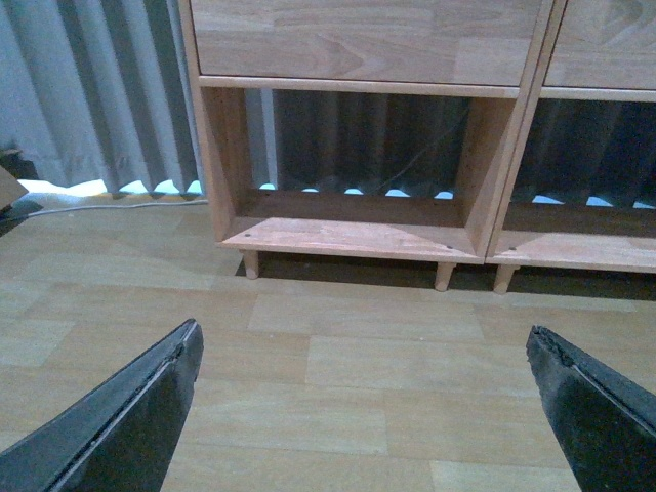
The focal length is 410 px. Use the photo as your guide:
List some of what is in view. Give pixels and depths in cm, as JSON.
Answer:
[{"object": "floor", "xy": [338, 390], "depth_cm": 73.8}]

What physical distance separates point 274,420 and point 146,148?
2.968ft

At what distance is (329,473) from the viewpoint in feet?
1.992

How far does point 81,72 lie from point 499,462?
129.7 cm

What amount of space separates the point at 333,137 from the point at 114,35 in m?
0.604

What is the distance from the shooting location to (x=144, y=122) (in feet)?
3.823

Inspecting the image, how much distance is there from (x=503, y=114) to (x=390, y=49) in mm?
249

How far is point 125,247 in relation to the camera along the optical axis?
106.9cm

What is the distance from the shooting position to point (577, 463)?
0.085 meters

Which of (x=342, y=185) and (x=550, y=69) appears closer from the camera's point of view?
(x=550, y=69)

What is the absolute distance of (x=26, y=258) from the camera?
1.025 metres

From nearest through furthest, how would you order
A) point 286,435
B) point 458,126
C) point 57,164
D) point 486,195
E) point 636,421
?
point 636,421, point 286,435, point 486,195, point 458,126, point 57,164

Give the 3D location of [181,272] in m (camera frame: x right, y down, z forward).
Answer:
(-0.355, 0.050, 0.997)

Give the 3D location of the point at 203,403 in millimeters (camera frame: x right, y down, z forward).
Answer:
(-215, 263, 706)

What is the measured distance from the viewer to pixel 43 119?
45.88 inches

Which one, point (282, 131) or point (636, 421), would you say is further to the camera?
point (282, 131)

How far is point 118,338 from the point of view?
82.7cm

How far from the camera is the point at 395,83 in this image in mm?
691
